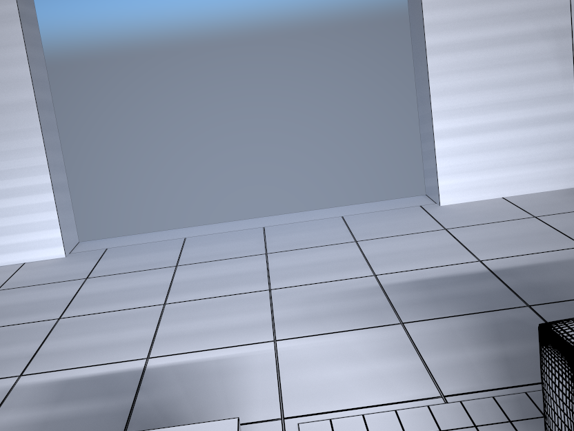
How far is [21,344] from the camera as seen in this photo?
324cm

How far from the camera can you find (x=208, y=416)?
8.02ft

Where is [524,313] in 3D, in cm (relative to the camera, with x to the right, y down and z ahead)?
(109, 44, 292)

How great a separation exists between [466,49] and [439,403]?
283cm

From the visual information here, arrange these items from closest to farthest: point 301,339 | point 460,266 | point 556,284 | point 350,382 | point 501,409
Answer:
point 501,409 < point 350,382 < point 301,339 < point 556,284 < point 460,266

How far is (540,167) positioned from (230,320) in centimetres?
275

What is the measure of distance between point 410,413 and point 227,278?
171cm

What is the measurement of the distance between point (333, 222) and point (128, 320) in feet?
5.86

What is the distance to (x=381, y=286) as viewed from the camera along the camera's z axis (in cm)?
339

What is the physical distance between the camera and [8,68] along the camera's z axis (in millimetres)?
4163

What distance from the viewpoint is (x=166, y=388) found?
2.67 meters

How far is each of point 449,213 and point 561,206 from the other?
2.44 feet

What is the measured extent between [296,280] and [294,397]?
46.3 inches

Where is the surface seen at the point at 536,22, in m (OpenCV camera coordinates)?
(1.80, -1.39, 4.32)

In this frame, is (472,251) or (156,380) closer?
(156,380)

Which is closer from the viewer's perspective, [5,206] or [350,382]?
[350,382]

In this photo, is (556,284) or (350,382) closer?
(350,382)

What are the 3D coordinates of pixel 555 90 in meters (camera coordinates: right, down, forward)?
(1.97, -0.92, 4.47)

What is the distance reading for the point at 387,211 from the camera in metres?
4.68

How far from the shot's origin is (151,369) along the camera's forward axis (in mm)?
2837

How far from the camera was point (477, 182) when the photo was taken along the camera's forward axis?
4622 millimetres

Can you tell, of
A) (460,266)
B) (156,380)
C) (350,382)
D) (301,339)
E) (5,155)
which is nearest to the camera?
(350,382)

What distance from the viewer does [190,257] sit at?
423cm
